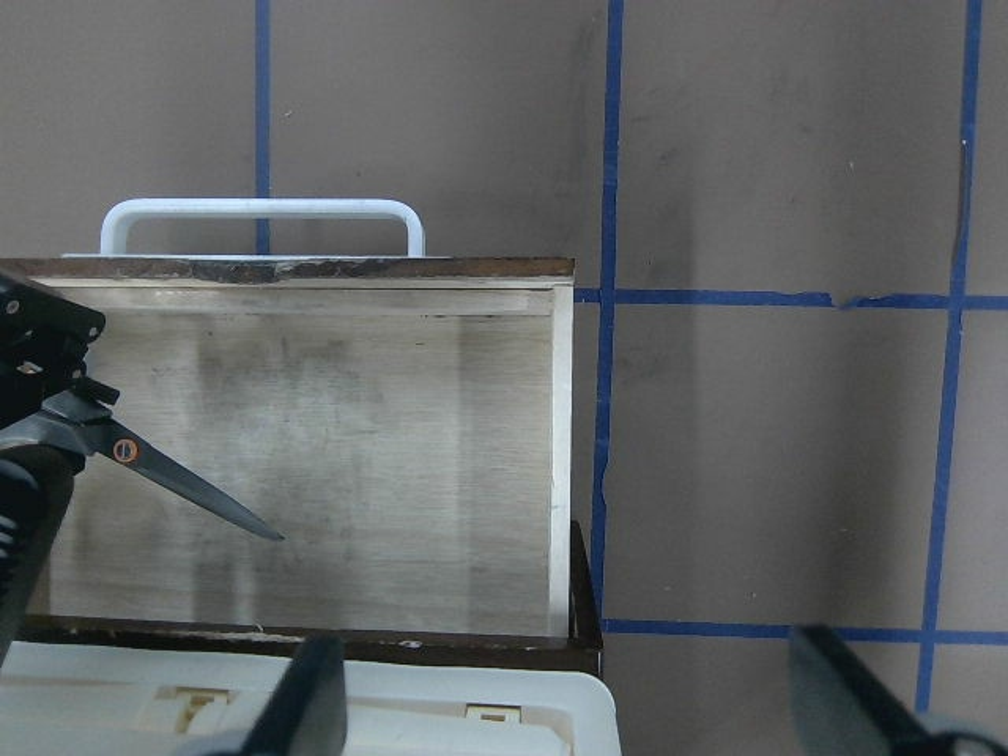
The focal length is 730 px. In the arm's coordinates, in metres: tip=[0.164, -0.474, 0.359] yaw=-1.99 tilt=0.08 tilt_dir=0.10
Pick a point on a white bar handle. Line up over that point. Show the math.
White bar handle: pixel (131, 211)
Spot straight below the gripper: (552, 485)
Error right in the image ≈ -0.211 m
Error up in the image ≈ 0.142 m
Image right, in the arm's axes = (cos(yaw), sin(yaw)) = (cos(-1.99), sin(-1.99)) = (-0.407, -0.913)
Image up, in the arm's axes = (-sin(yaw), cos(yaw)) = (0.913, -0.407)
Move = error right × image right + error up × image up = -0.211 × (-0.407, -0.913) + 0.142 × (0.913, -0.407) = (0.216, 0.135) m
New position = tip + move = (0.164, -0.474) + (0.216, 0.135) = (0.380, -0.339) m
Distance to move = √(0.216² + 0.135²) = 0.255 m
Lined up before the move (within 0.02 m)? 0.255 ≥ 0.02, so no
